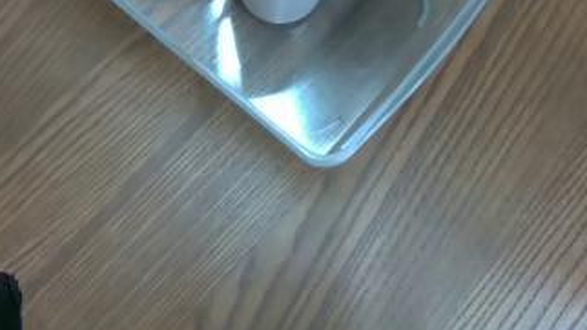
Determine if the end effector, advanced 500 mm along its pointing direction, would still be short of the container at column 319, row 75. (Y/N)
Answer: N.
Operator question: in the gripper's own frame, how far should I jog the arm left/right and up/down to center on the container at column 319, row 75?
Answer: 6 mm to the right and 96 mm down.
